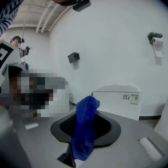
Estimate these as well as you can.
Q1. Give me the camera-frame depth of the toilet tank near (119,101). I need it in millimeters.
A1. That's 298mm.

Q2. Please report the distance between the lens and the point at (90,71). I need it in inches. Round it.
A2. Depth: 28in.

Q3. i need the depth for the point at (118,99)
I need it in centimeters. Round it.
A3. I'd say 30cm.

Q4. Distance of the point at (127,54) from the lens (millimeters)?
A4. The camera is 376mm from the point at (127,54).

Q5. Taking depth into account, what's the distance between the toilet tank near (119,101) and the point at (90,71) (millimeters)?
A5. I get 544mm.

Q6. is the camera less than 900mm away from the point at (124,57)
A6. yes

